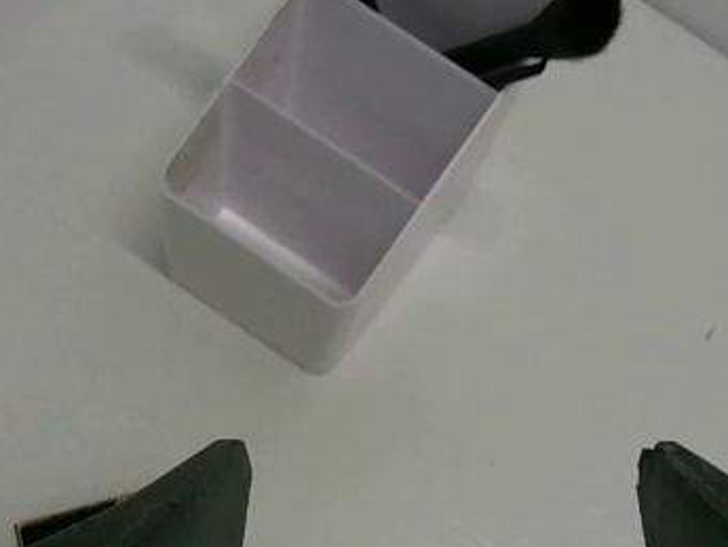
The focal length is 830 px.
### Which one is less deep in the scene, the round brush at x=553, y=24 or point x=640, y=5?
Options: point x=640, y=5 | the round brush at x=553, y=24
the round brush at x=553, y=24

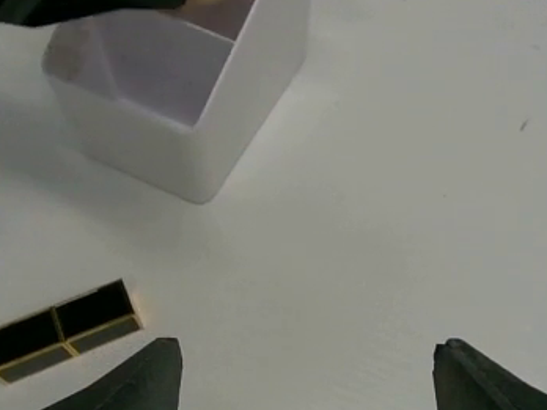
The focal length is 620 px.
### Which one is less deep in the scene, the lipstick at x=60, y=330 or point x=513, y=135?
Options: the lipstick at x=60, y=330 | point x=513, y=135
the lipstick at x=60, y=330

